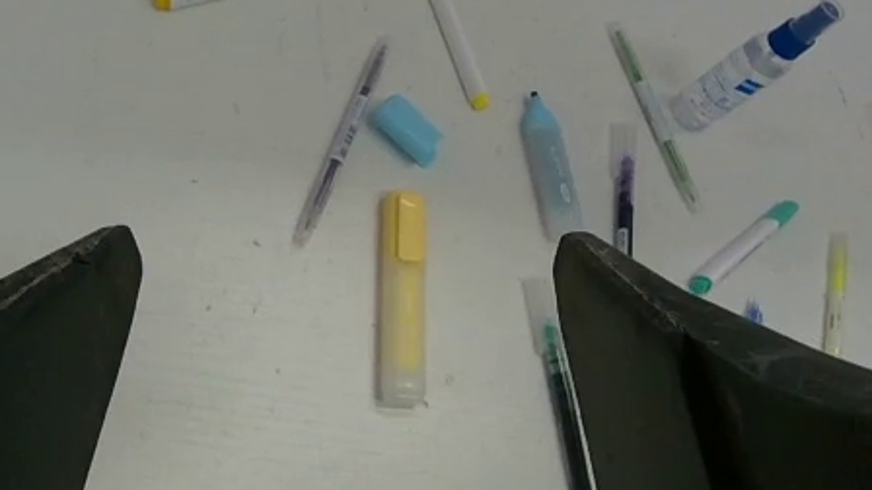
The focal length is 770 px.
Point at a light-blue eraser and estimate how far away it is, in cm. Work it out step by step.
Pixel: (396, 115)
Endpoints: (381, 103), (435, 156)
Span in pixels = √((435 - 381)² + (156 - 103)²) = 76 px
True span ≈ 4.5 cm
Distance = focal length × true span / span in pixels = 770 × 4.5 / 76 = 45.6 cm
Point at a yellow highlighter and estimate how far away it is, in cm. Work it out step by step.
Pixel: (405, 249)
Endpoints: (401, 191), (401, 407)
Span in pixels = 407 - 191 = 216 px
True span ≈ 11.7 cm
Distance = focal length × true span / span in pixels = 770 × 11.7 / 216 = 41.7 cm
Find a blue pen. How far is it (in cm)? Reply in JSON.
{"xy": [544, 135], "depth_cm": 49.1}
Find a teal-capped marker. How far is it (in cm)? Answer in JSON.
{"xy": [750, 240], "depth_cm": 52.1}
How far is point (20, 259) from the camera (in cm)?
36.5
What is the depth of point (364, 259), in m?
0.425
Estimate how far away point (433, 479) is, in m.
0.384
